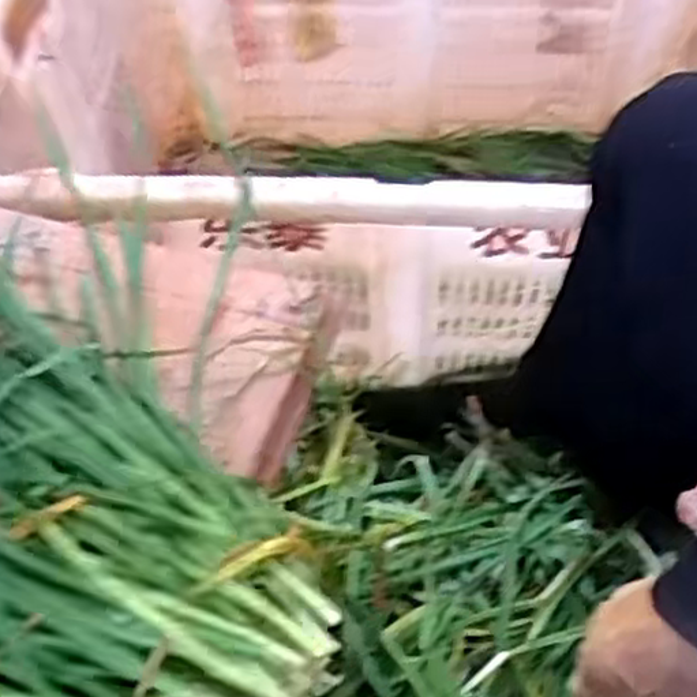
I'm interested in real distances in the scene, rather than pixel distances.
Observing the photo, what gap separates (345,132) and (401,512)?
0.627 meters

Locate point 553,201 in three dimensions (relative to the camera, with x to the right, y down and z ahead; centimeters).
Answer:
(12.9, -9.3, 61.8)

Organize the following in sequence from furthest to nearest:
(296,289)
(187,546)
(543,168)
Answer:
1. (543,168)
2. (296,289)
3. (187,546)

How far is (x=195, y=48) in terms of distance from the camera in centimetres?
106.9

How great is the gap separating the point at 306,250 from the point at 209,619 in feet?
1.236

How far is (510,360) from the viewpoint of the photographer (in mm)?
797

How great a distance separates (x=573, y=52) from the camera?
1041mm

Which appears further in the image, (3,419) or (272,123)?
(272,123)

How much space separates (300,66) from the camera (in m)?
1.076

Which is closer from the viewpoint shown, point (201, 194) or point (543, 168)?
point (201, 194)

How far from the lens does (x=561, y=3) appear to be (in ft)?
3.281

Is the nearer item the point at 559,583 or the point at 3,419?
the point at 3,419

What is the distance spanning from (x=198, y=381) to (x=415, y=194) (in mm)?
200

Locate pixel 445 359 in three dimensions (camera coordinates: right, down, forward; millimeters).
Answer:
(79, 9, 801)

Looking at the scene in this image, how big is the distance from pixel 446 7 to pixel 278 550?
764 mm

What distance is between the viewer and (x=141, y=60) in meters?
1.095

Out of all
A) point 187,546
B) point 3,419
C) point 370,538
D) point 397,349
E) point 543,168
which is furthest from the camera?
point 543,168

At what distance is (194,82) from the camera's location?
1.095 meters

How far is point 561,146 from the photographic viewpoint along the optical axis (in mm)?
1101

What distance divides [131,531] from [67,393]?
10.4cm

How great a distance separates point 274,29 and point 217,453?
677 mm

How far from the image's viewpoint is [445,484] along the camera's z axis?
2.041 ft

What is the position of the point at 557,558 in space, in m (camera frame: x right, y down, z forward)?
(0.123, 0.124, 0.573)
